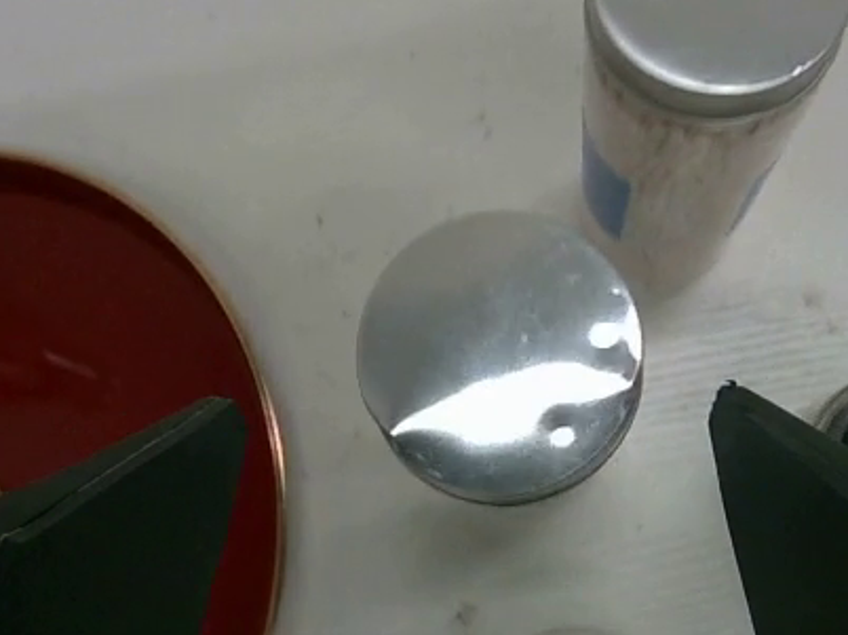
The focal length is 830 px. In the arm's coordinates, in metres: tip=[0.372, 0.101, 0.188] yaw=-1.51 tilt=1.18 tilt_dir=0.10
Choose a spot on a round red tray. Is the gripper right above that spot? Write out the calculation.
Round red tray: at (64, 328)
Going straight down, the gripper lands at: (485, 427)
Gap right in the image ≈ -0.187 m
Gap up in the image ≈ 0.068 m
Image right, in the arm's axes = (cos(yaw), sin(yaw)) = (cos(-1.51), sin(-1.51)) = (0.061, -0.998)
Image up, in the arm's axes = (-sin(yaw), cos(yaw)) = (0.998, 0.061)
Move = gap right × image right + gap up × image up = -0.187 × (0.061, -0.998) + 0.068 × (0.998, 0.061) = (0.056, 0.191) m
New position = tip + move = (0.372, 0.101) + (0.056, 0.191) = (0.428, 0.292) m
Length of the move = √(0.056² + 0.191²) = 0.199 m
Lined up (within 0.02 m)? 0.199 ≥ 0.02, so no
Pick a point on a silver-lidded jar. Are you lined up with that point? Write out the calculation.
Silver-lidded jar: at (500, 334)
Going straight down, the gripper lands at: (485, 427)
Gap right in the image ≈ 0.003 m
Gap up in the image ≈ 0.018 m
Image right, in the arm's axes = (cos(yaw), sin(yaw)) = (cos(-1.51), sin(-1.51)) = (0.061, -0.998)
Image up, in the arm's axes = (-sin(yaw), cos(yaw)) = (0.998, 0.061)
Move = gap right × image right + gap up × image up = 0.003 × (0.061, -0.998) + 0.018 × (0.998, 0.061) = (0.018, -0.002) m
New position = tip + move = (0.372, 0.101) + (0.018, -0.002) = (0.390, 0.099) m
Length of the move = √(0.018² + (-0.002)²) = 0.018 m
Lined up (within 0.02 m)? 0.018 < 0.02, so yes
